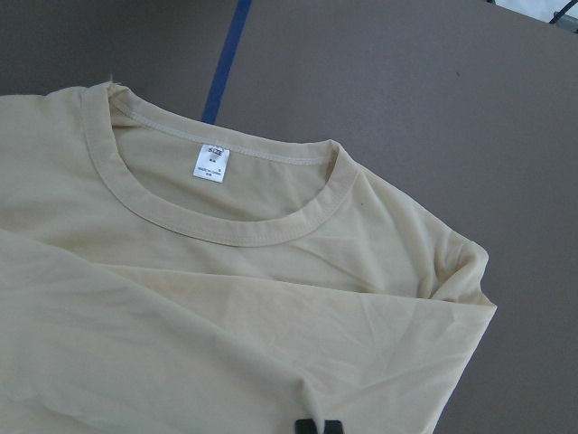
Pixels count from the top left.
depth order point (x=9, y=83) vs point (x=555, y=122) - farther	point (x=555, y=122)
depth margin point (x=230, y=97) over point (x=211, y=326) (mm)	85
depth reading for point (x=316, y=67) (mm)	330
spatial distance point (x=381, y=25) to point (x=9, y=83) (mm)	284
point (x=381, y=25) z distance from camera (mm)	348
distance point (x=555, y=122) to point (x=230, y=97) (mm)	276
point (x=182, y=229) camera range (mm)	289
